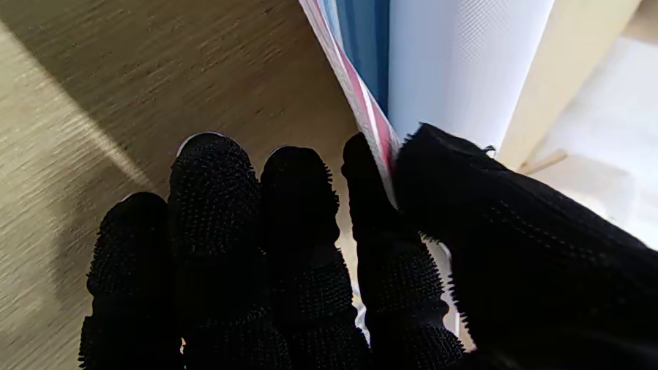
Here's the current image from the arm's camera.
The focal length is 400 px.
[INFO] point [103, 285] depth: 8.6 centimetres
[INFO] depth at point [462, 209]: 7.2 centimetres
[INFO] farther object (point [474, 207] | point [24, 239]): point [24, 239]
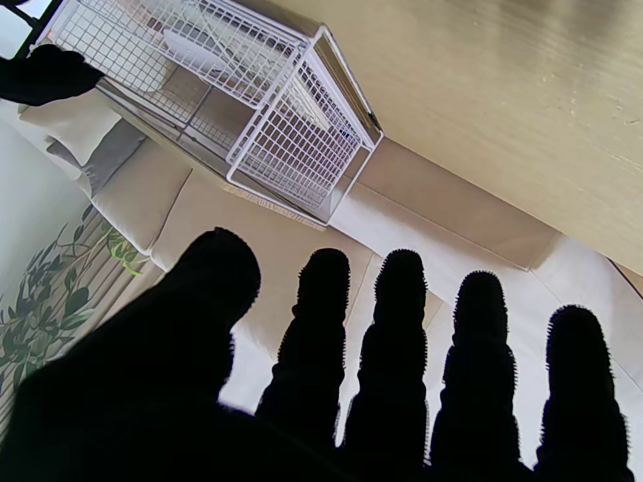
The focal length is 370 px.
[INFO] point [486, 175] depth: 37.9 centimetres
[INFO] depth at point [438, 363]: 50.9 centimetres
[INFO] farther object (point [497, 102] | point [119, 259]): point [119, 259]
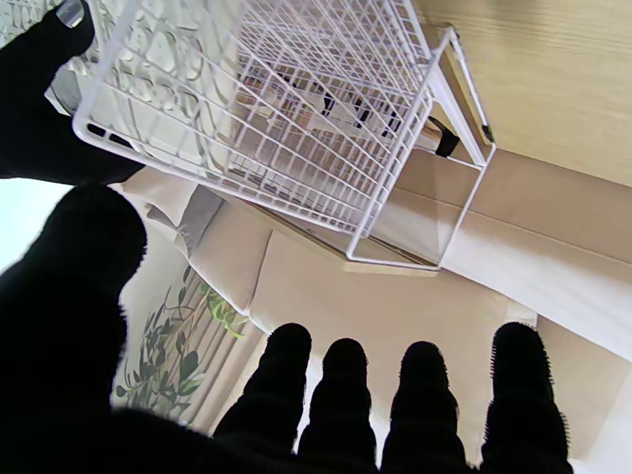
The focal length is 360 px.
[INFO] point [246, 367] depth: 56.5 centimetres
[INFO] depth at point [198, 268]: 66.2 centimetres
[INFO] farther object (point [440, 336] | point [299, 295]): point [299, 295]
